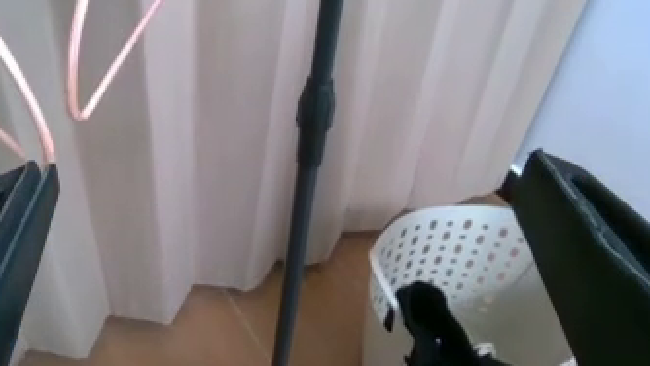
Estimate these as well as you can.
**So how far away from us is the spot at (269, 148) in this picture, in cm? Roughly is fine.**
about 118 centimetres

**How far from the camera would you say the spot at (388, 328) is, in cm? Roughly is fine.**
about 108 centimetres

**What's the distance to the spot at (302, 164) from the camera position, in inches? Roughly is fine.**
about 26 inches

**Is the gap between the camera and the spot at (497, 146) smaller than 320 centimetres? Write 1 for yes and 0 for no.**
1

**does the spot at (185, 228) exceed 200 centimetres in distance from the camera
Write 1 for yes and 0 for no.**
0

